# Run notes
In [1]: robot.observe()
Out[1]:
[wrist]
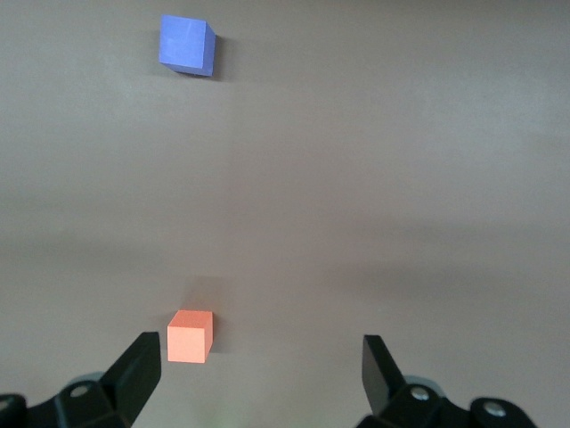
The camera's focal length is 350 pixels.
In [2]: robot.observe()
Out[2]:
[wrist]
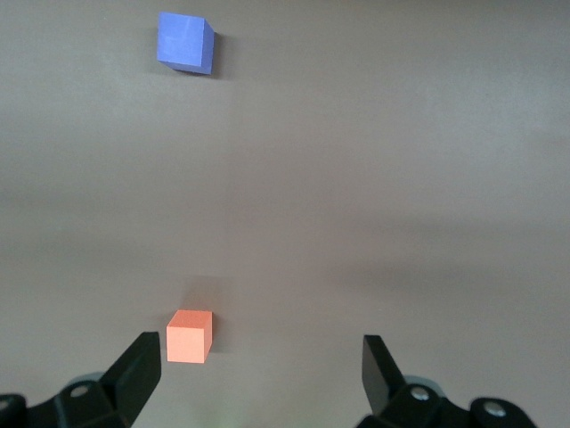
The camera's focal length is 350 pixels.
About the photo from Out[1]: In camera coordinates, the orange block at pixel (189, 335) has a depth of 55.0 centimeters.
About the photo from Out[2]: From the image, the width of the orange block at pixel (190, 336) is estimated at 7.6 centimeters.
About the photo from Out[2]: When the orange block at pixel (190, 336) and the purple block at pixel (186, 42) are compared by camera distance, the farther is the orange block.
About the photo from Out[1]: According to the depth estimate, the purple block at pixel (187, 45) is 46.0 centimeters from the camera.
